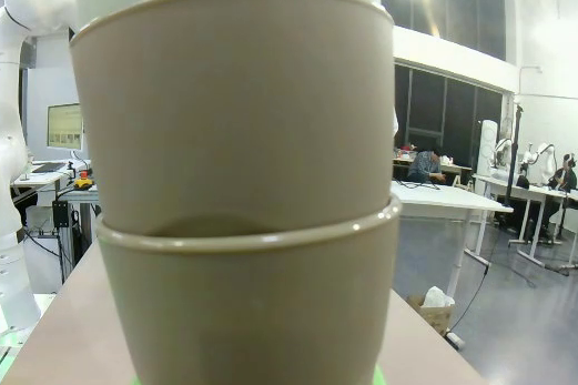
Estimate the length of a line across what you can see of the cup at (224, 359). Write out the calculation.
Actual size ≈ 5.7 cm
Endpoints: (134, 365), (378, 349)
Size in pixels = sqrt((378 - 134)^2 + (365 - 349)^2) = 245 px
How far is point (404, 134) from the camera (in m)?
6.59
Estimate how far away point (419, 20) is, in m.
5.19
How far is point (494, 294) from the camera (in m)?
2.79
